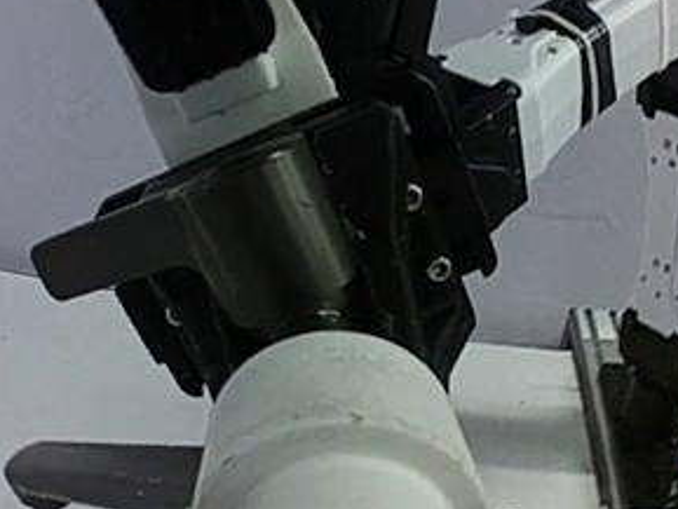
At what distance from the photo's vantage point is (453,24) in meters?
0.722

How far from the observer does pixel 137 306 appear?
0.206 meters

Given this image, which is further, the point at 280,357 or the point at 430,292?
the point at 430,292

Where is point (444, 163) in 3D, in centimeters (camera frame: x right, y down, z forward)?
(2.9, -2.5, 21.5)

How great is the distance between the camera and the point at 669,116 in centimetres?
49.4

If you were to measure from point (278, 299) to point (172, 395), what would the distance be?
0.614 meters

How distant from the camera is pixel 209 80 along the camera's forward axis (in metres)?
0.184

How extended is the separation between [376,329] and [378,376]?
0.044 meters

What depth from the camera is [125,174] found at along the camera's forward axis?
0.845 meters

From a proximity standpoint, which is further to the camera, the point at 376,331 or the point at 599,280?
the point at 599,280

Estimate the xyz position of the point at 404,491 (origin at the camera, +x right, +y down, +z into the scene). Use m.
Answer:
(0.007, 0.026, 0.086)

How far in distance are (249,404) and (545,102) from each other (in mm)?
284

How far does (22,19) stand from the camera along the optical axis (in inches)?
30.60

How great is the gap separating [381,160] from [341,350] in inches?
2.99

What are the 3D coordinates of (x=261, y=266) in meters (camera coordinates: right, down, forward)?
(-0.014, 0.002, 0.145)

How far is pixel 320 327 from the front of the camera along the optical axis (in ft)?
0.474

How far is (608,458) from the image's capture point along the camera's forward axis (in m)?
0.670

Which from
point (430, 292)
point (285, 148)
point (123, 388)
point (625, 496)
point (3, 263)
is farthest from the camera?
point (3, 263)

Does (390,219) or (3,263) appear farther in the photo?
(3,263)

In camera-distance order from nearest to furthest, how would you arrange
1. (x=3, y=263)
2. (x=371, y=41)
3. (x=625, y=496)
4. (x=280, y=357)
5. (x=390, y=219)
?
(x=280, y=357) < (x=390, y=219) < (x=371, y=41) < (x=625, y=496) < (x=3, y=263)

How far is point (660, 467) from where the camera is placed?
0.641 m
